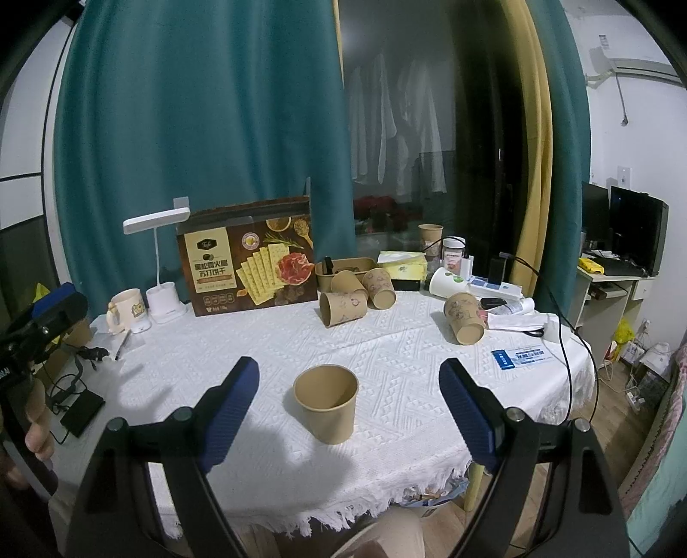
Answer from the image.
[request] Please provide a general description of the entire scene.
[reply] A table covered with a white, fringed cloth holds several brown paper cups, a large cracker box, a white desk lamp, a mug and assorted small items. Behind it are teal and yellow curtains and a dark window, while a desk with monitors stands to the right. Dark gripper jaws are visible in the foreground.
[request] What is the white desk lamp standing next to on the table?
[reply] A mug and a large cracker box.
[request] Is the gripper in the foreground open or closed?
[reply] The gripper is open.
[request] Pixel column 440, row 120 is how far from the camera? Answer in a sentence.
[reply] In camera coordinates, pixel column 440, row 120 has a depth of 1.220 meters.
